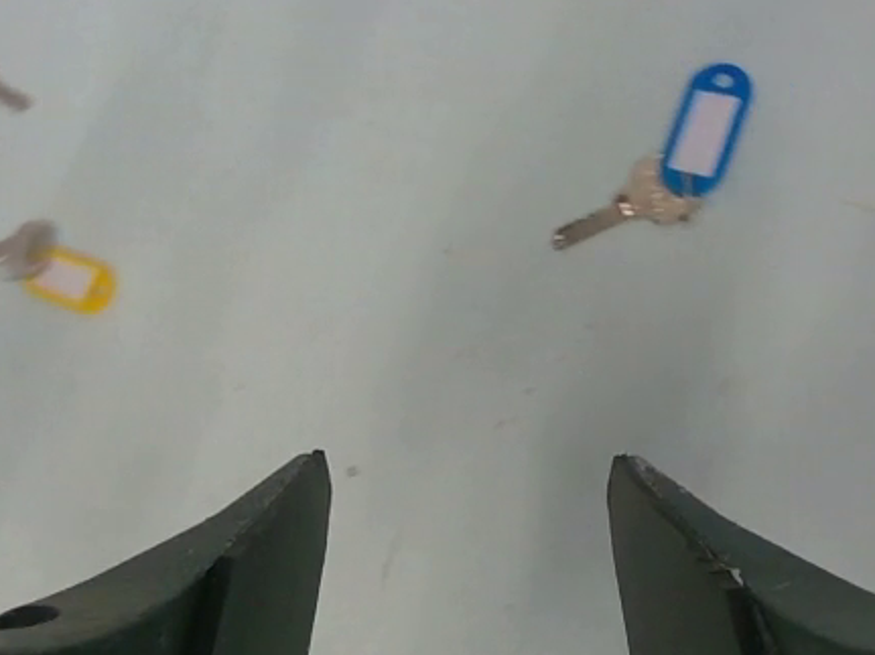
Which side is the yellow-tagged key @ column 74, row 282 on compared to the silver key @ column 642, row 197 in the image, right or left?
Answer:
Left
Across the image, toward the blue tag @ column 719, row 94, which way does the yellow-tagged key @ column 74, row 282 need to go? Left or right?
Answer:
Right
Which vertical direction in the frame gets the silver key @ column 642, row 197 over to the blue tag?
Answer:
Up
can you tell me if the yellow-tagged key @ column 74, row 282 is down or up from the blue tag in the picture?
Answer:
Down
